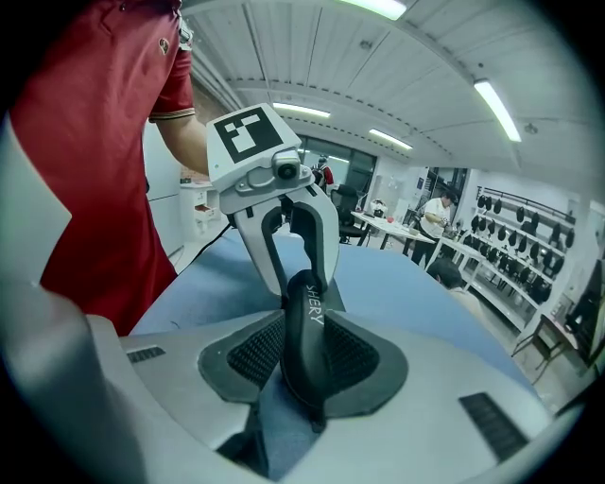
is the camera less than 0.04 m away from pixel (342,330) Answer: no
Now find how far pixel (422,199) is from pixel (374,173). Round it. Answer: 2.0 m
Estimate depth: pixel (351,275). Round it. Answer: 0.3 m
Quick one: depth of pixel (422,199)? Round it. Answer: 4.1 m
